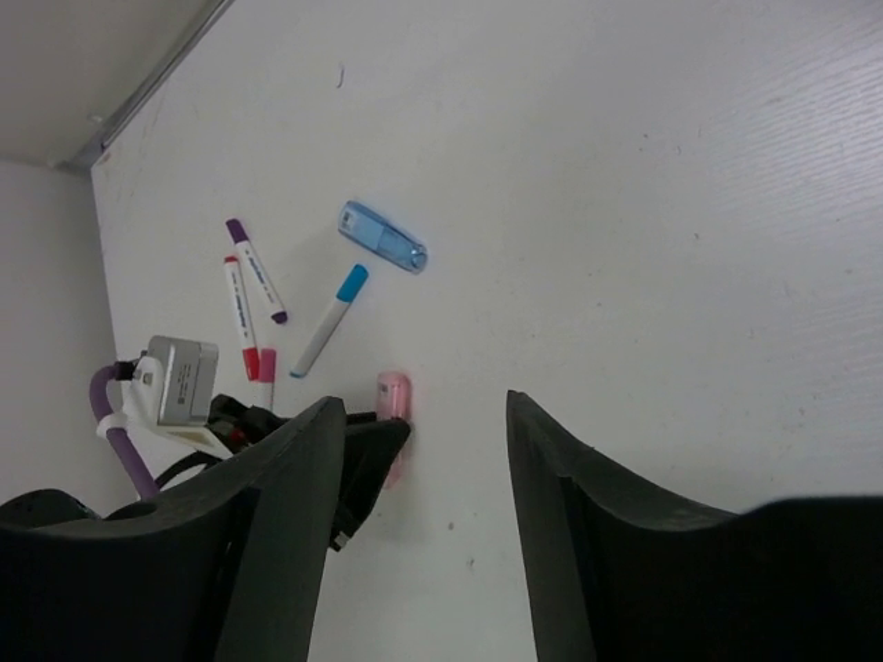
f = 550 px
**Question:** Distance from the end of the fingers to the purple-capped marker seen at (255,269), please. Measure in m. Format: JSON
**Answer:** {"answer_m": 0.391}

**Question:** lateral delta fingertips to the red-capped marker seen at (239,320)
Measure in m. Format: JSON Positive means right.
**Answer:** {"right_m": -0.185}

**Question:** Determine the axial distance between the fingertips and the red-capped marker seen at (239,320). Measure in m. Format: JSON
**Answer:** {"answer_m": 0.257}

